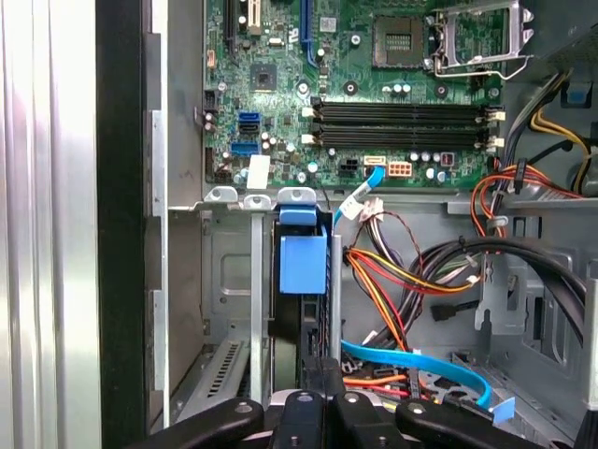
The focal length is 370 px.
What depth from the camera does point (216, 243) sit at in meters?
0.327

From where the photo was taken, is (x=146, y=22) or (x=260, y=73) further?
(x=260, y=73)

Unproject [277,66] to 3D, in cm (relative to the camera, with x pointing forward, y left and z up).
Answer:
(30.5, 1.7, 13.4)

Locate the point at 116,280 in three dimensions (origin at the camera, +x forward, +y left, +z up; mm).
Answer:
(154, 77, -21)

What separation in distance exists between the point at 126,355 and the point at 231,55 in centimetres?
24.5

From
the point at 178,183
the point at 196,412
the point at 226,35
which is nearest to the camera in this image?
the point at 196,412

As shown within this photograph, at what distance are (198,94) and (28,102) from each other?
161mm

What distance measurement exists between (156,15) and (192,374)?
22.2cm

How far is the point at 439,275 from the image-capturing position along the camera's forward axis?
31.1 centimetres

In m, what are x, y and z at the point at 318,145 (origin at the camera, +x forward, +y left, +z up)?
(0.306, -0.016, 0.069)

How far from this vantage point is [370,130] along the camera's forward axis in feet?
0.992

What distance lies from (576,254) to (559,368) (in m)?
0.076

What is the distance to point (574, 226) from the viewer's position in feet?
0.738

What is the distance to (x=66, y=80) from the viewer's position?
0.486ft

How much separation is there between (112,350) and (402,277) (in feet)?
0.583

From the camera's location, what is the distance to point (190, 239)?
0.288 m

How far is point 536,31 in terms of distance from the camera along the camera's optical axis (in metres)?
0.275

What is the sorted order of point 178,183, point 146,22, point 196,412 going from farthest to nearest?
point 178,183 > point 196,412 > point 146,22

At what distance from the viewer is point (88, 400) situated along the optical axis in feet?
0.511

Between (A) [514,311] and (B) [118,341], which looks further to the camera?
(A) [514,311]

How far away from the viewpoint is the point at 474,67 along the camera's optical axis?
30.3 centimetres

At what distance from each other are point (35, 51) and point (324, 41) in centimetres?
21.8
